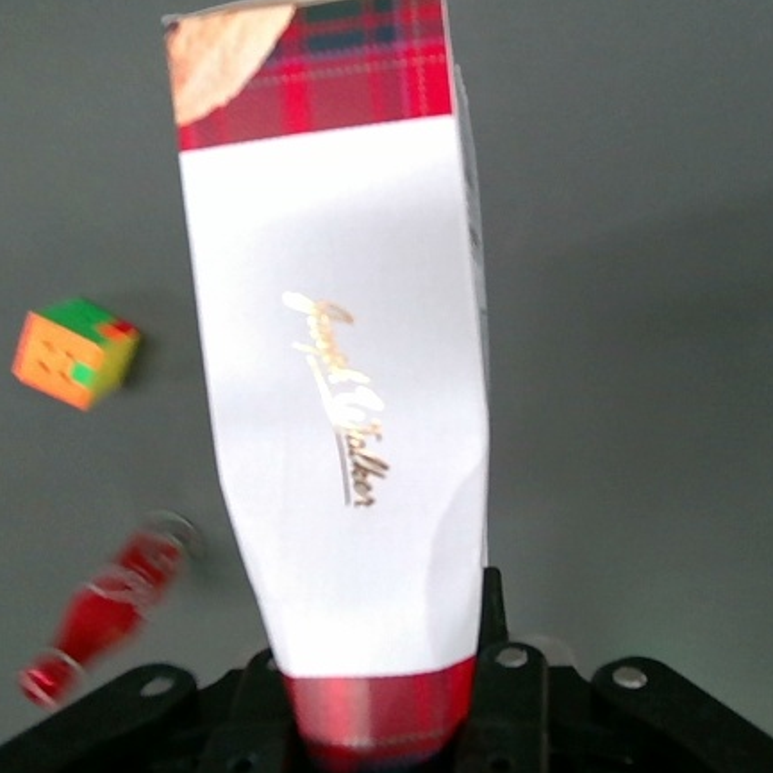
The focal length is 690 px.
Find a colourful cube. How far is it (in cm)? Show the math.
Pixel: (74, 349)
Opposite edges: (53, 394), (94, 305)
Size in pixels = sqrt((94 - 53)^2 + (394 - 305)^2) = 98 px
Actual size: about 7.6 cm
Depth = focal length * actual size / size in pixels = 690 * 7.6 / 98 = 53.5 cm
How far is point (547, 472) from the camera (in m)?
0.57
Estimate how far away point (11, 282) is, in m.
0.55
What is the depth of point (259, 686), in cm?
10.9
